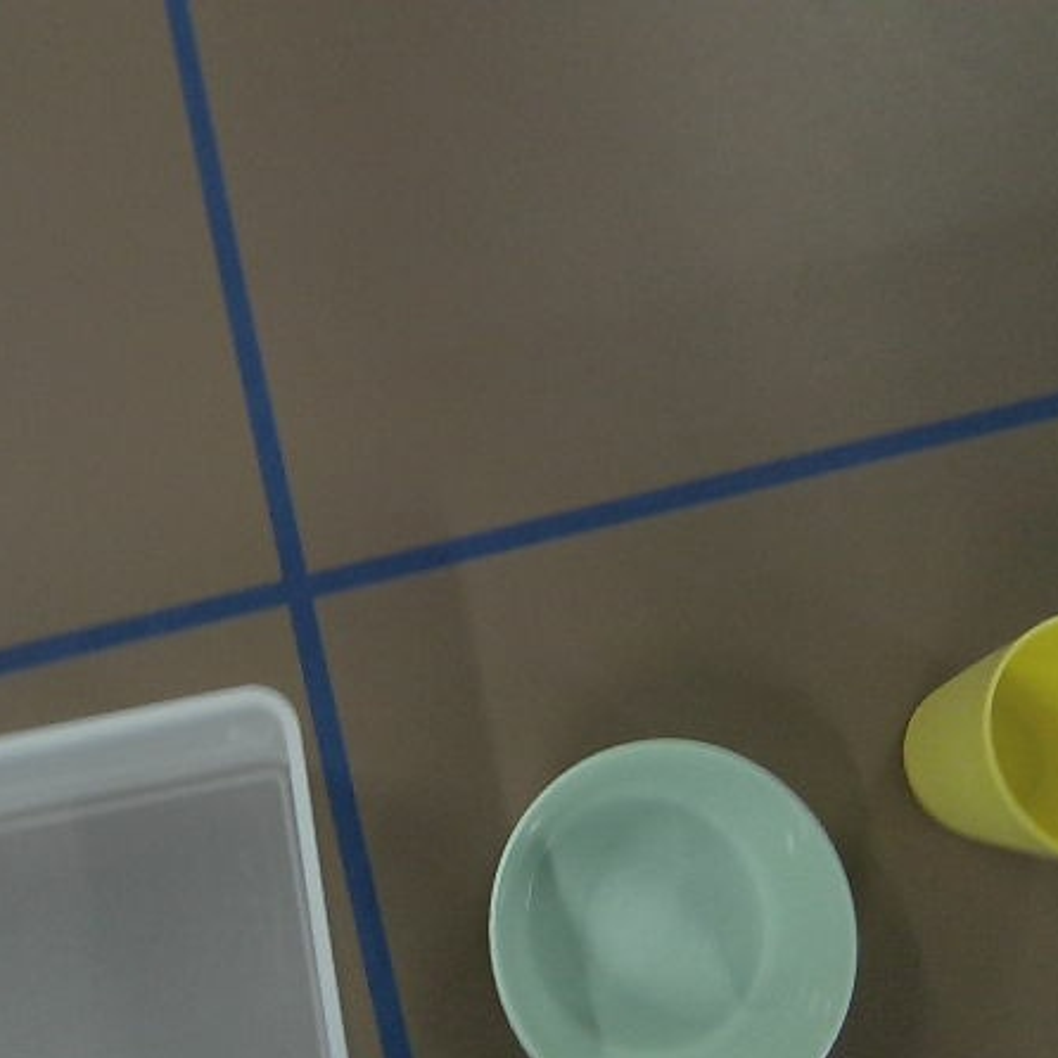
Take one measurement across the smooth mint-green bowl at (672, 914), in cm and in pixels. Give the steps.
Real size ≈ 12.1 cm
Edges: (492, 938), (855, 938)
Apparent size = 855 - 492 = 363 px
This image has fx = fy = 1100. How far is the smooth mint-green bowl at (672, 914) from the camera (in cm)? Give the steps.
Distance = focal length × real size / apparent size = 1100 × 12.1 / 363 = 36.7 cm
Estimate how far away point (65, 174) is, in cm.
51.0
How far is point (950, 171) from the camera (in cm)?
49.6
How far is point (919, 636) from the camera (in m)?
0.448
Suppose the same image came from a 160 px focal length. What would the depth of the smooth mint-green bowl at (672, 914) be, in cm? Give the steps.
Distance = focal length × real size / apparent size = 160 × 12.1 / 363 = 5.3 cm
